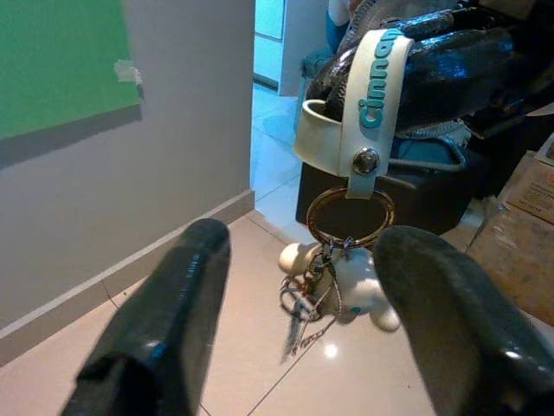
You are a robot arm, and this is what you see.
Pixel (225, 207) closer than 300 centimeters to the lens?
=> Yes.
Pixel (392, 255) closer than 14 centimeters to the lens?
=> Yes.
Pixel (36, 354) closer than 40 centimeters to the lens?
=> No.
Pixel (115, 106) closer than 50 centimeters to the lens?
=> No.
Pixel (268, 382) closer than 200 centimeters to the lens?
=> Yes.
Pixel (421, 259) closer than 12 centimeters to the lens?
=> Yes.
